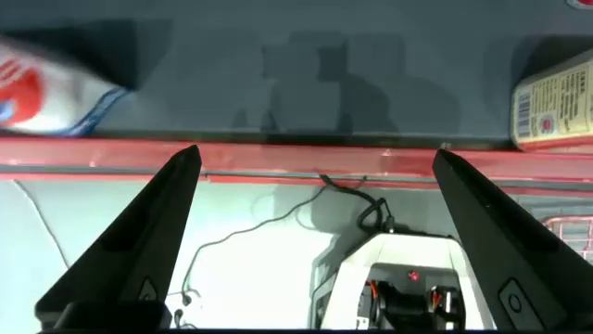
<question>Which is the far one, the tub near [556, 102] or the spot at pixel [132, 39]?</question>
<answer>the spot at pixel [132, 39]</answer>
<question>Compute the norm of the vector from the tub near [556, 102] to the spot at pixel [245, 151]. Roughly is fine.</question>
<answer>20 centimetres</answer>
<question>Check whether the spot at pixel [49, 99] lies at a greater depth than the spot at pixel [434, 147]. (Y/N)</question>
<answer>N</answer>
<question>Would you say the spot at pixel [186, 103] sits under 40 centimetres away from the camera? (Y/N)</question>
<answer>Y</answer>
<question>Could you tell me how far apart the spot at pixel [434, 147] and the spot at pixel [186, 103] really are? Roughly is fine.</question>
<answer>19 centimetres</answer>
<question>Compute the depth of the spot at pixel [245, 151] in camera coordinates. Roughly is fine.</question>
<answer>24 centimetres</answer>
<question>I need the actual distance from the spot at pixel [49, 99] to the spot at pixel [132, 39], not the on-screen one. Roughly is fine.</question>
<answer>9 centimetres</answer>
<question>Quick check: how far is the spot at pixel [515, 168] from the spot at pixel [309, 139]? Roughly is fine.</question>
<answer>16 centimetres</answer>
